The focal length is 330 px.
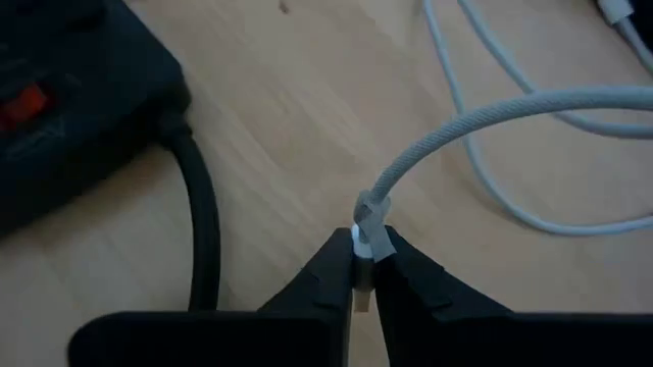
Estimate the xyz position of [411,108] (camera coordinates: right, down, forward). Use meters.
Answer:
(0.042, -0.039, 0.169)

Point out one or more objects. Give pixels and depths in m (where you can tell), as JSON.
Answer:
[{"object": "small white plug", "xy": [364, 240], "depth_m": 0.091}, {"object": "thin white braided cable", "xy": [490, 112]}]

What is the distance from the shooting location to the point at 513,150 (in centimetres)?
16.9

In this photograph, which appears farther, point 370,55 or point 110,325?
point 370,55

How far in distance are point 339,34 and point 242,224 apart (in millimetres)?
112

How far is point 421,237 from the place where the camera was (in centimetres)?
14.8

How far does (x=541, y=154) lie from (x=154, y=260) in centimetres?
18.9

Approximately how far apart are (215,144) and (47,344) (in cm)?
9.5

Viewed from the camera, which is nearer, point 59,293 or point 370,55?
point 59,293

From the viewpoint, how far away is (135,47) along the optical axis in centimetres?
12.4

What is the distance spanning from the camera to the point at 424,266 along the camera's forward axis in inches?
3.01

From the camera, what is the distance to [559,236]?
158mm

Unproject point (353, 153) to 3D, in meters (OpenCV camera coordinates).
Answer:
(0.011, -0.015, 0.156)

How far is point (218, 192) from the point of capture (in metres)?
0.142

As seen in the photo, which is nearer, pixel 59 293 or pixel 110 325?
pixel 110 325

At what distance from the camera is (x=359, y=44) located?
17.7 cm

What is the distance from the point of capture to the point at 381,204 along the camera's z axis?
91 millimetres

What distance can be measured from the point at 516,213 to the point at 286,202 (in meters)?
0.108
